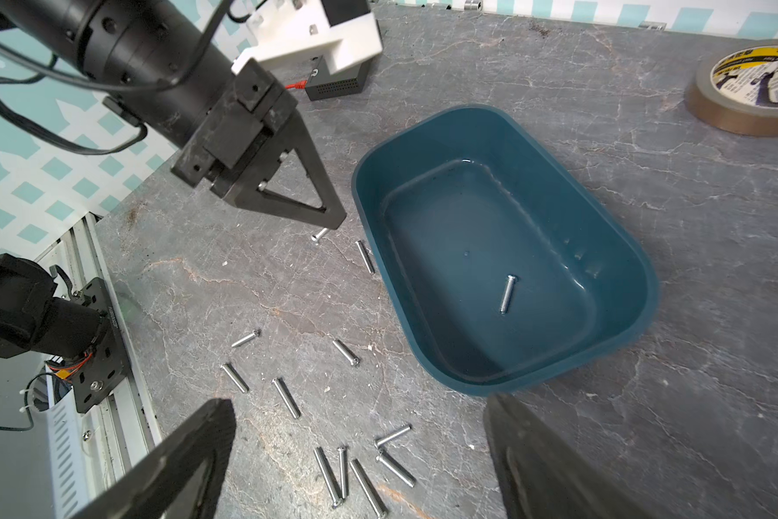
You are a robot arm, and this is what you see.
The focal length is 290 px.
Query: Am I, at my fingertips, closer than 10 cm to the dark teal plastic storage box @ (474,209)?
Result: no
